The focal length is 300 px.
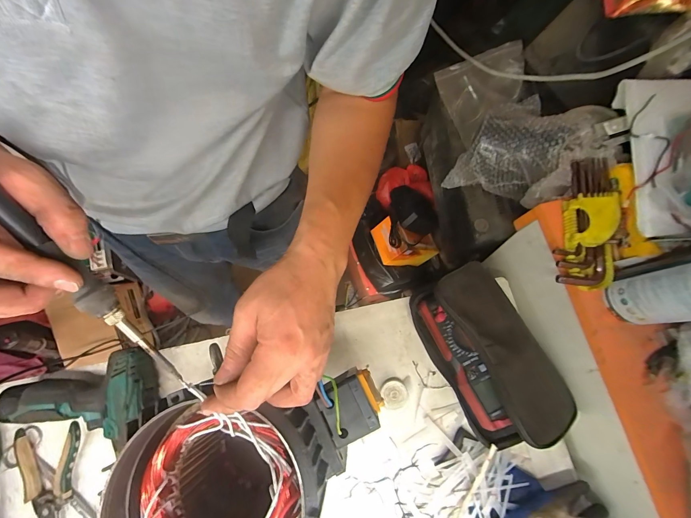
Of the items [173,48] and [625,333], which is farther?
[625,333]

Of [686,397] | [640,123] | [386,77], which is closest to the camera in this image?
[386,77]

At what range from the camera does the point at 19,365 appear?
836 millimetres

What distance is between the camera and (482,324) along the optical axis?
39.5 cm

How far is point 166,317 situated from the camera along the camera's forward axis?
1.10 metres

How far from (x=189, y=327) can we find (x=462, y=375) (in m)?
1.17

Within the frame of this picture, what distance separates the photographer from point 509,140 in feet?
1.42

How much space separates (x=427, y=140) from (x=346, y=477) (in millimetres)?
660

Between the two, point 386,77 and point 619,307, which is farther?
point 619,307

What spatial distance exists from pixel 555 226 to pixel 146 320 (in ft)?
3.88

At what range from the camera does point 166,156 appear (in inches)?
11.16

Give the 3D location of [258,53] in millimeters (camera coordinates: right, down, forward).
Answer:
(-66, -157, 229)

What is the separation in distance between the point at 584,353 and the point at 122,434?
60.0 centimetres

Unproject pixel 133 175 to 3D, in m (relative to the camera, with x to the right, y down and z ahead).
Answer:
(-0.193, -0.076, 0.273)

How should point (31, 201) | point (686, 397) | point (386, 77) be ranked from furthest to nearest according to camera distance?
point (686, 397)
point (386, 77)
point (31, 201)

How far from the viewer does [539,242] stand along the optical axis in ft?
1.34

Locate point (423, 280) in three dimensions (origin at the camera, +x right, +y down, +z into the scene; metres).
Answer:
(0.262, 0.074, 1.006)

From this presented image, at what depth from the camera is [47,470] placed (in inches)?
16.70

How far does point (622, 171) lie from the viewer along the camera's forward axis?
36.3 centimetres

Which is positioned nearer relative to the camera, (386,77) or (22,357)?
(386,77)

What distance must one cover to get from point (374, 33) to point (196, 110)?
0.546ft

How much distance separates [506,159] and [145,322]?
3.782 feet

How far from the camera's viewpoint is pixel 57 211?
19.4 cm
